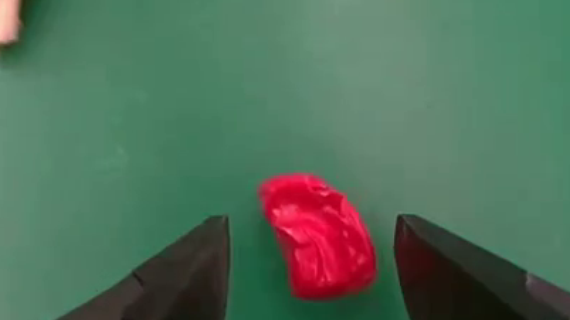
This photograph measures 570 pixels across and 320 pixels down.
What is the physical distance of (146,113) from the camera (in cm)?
14.0

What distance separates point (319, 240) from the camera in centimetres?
11.5

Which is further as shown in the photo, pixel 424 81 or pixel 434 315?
pixel 424 81

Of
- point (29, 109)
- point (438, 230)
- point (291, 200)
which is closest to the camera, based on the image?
point (438, 230)

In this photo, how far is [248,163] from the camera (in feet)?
0.45

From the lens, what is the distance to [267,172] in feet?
0.45

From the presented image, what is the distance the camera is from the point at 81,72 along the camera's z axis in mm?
142

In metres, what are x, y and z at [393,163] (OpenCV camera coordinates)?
(0.031, 0.001, 0.136)

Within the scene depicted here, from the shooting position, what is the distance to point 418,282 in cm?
9.7

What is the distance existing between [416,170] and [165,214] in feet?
0.24

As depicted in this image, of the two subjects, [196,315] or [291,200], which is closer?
[196,315]

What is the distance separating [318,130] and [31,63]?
0.09 meters

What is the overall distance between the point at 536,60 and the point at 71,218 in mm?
146

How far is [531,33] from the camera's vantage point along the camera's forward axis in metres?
0.14

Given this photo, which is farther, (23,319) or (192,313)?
(23,319)

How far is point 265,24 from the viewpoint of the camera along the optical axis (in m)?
0.14

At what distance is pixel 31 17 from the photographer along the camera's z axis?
0.14 metres

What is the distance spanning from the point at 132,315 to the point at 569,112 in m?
0.13

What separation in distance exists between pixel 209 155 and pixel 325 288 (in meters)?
0.05

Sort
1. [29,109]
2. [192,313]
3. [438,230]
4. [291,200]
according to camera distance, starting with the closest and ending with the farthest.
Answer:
[192,313], [438,230], [291,200], [29,109]

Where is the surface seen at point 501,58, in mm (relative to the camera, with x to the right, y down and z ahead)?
(64, -30, 139)

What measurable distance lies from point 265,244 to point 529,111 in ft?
0.28

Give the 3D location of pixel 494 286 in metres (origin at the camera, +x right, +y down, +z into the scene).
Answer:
(0.032, 0.019, 0.071)
